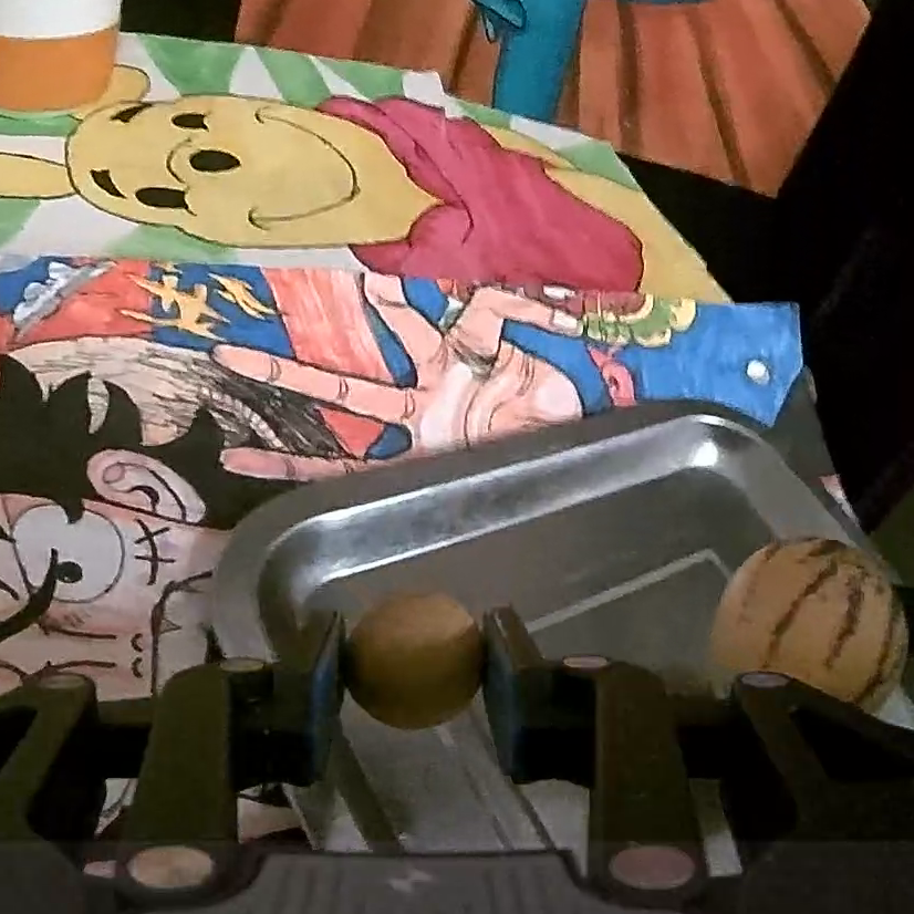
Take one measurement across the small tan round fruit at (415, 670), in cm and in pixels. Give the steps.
Actual size ≈ 2.4 cm
Edges: (414, 596), (417, 729)
Apparent size = sqrt((417 - 414)^2 + (729 - 596)^2) = 133 px
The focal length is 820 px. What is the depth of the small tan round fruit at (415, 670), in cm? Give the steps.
Depth = focal length * actual size / apparent size = 820 * 2.4 / 133 = 14.8 cm
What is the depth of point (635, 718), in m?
0.091
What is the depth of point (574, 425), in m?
0.261
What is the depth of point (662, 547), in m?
0.248
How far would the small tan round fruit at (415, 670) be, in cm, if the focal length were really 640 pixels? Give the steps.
Depth = focal length * actual size / apparent size = 640 * 2.4 / 133 = 11.5 cm
